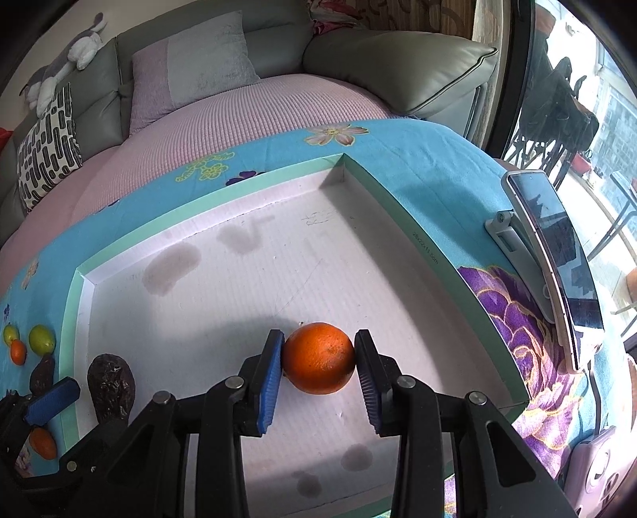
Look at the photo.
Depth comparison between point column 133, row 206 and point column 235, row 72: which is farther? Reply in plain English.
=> My answer is point column 235, row 72.
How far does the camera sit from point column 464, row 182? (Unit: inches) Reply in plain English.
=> That's 8.4 inches.
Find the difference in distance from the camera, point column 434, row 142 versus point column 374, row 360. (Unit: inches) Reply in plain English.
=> Estimated 6.6 inches.
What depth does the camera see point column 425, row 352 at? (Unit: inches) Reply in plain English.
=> The camera is 5.1 inches from point column 425, row 352.
